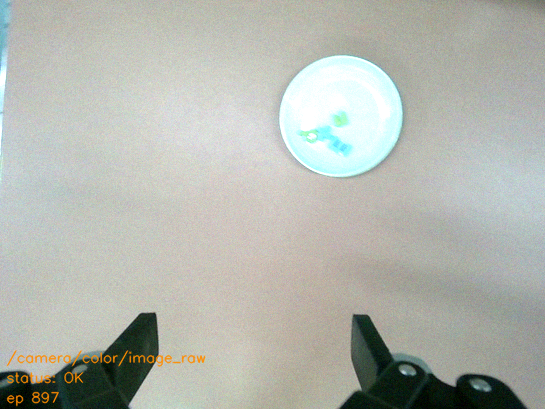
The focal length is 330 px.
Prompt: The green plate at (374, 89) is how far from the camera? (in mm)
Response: ~560 mm

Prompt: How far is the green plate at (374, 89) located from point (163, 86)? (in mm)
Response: ~392 mm

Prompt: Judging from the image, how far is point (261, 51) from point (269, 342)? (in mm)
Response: ~552 mm

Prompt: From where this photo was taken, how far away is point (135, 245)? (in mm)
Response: ~681 mm

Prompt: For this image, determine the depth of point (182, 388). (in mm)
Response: ~697 mm

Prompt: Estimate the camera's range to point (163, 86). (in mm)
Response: ~634 mm

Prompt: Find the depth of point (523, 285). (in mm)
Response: ~559 mm

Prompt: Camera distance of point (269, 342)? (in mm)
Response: ~651 mm

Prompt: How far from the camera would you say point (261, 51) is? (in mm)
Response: ~597 mm

